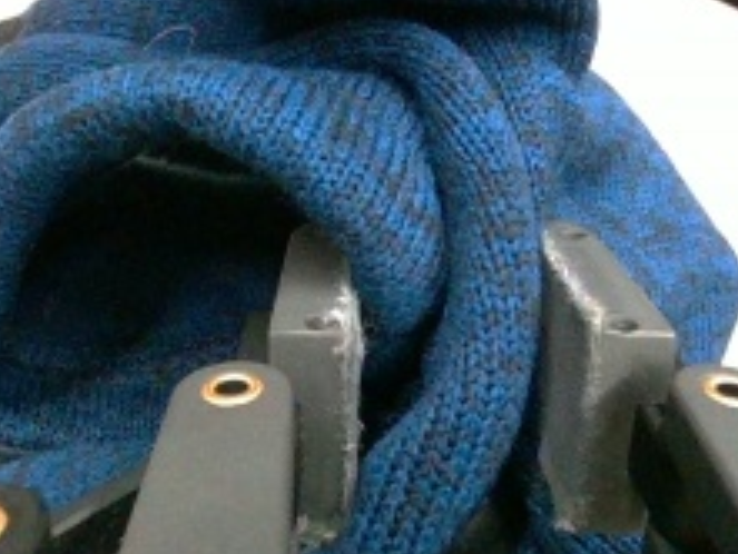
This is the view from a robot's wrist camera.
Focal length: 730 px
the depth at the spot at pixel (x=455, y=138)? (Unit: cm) 8.8 cm.
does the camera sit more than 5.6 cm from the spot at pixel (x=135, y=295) Yes.
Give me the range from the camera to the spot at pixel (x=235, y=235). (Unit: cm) 11.6 cm.
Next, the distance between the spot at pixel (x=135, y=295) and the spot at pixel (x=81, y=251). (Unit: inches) 0.4 in.
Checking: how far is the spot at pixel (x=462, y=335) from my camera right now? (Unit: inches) 3.4 in.
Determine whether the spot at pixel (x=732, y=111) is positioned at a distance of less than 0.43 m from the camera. Yes.
